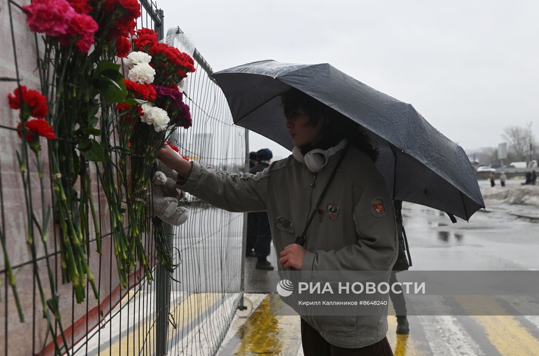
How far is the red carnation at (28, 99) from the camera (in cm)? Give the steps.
Endpoints: (8, 94), (48, 109)
True size ≈ 10.4 cm
Size in the image = √((48 − 8)² + (109 − 94)²) = 43 px
Focal length ≈ 470 px
Depth = focal length × true size ÷ size in the image = 470 × 10.4 ÷ 43 = 113.7 cm
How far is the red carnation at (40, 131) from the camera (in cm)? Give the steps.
Endpoints: (25, 135), (55, 135)
True size ≈ 7.4 cm
Size in the image = 55 − 25 = 30 px
Depth = focal length × true size ÷ size in the image = 470 × 7.4 ÷ 30 = 115.9 cm
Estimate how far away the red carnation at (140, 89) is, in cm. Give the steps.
Endpoints: (126, 88), (156, 93)
True size ≈ 11.0 cm
Size in the image = √((156 − 126)² + (93 − 88)²) = 30 px
Depth = focal length × true size ÷ size in the image = 470 × 11.0 ÷ 30 = 172.3 cm
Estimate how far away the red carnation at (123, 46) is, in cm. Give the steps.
Endpoints: (122, 35), (122, 57)
True size ≈ 7.4 cm
Size in the image = 57 − 35 = 22 px
Depth = focal length × true size ÷ size in the image = 470 × 7.4 ÷ 22 = 158.1 cm
